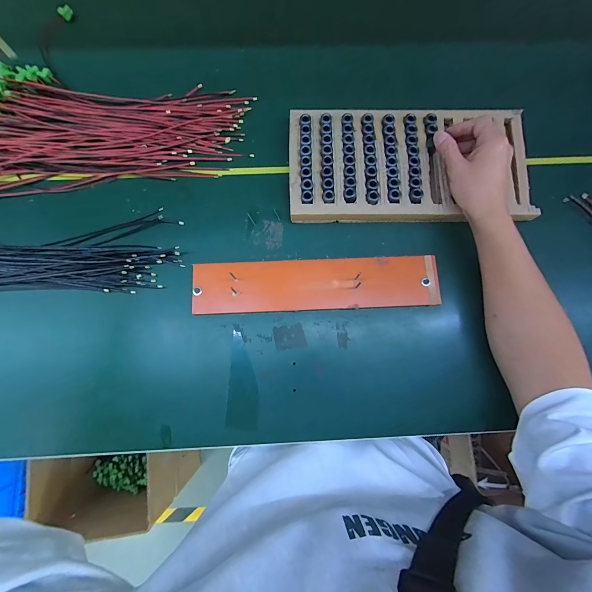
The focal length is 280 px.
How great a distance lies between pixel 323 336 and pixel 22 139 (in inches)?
20.79

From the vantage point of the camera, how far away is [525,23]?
0.519 m

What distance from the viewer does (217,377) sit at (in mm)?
379

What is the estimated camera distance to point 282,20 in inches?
25.38

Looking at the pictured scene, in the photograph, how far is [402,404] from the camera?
37.4 centimetres

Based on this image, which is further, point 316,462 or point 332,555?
point 316,462

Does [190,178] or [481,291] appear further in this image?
[190,178]

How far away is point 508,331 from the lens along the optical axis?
348mm

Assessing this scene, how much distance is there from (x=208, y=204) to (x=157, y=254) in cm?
10.4

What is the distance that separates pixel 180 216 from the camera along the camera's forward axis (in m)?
0.418

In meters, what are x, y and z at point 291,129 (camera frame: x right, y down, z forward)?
(-0.006, -0.252, 0.427)

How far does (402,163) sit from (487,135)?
102mm

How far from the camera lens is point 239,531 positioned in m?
0.247

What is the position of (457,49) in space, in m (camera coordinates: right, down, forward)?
(0.328, -0.499, 0.572)

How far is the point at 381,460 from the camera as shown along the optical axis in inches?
14.79

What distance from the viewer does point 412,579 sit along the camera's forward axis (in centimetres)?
17.5

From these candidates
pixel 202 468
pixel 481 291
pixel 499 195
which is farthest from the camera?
pixel 202 468

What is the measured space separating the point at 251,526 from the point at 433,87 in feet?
2.789

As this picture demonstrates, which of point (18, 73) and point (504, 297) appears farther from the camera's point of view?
point (18, 73)

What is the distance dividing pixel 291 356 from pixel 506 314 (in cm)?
27.5

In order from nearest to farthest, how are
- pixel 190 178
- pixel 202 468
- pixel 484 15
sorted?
pixel 190 178 → pixel 484 15 → pixel 202 468

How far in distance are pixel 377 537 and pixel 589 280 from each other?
48.7 centimetres

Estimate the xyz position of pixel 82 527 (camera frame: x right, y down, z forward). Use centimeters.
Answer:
(-60.7, 66.1, 80.4)
